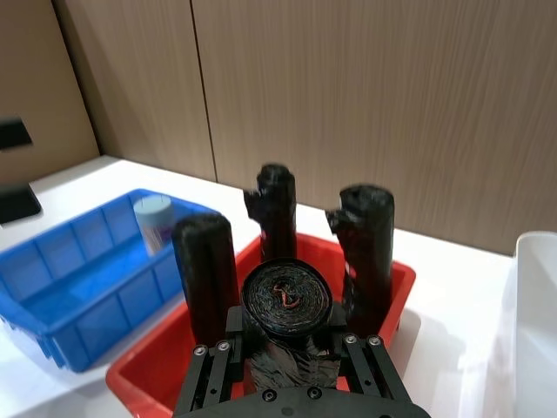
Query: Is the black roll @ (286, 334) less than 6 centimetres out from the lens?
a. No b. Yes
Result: a
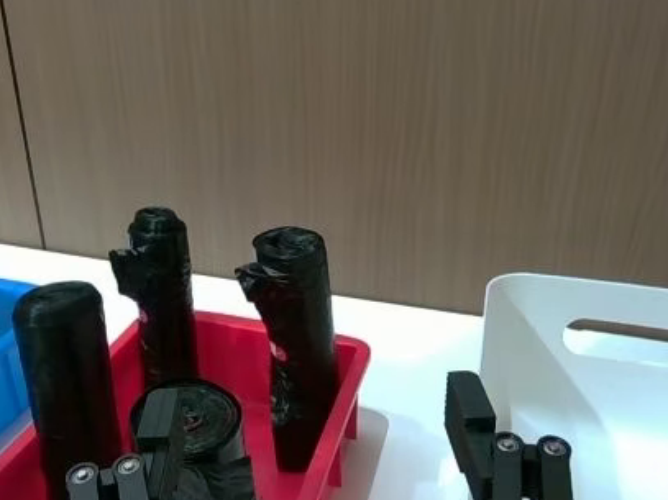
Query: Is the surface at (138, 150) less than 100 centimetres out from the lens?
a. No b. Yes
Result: b
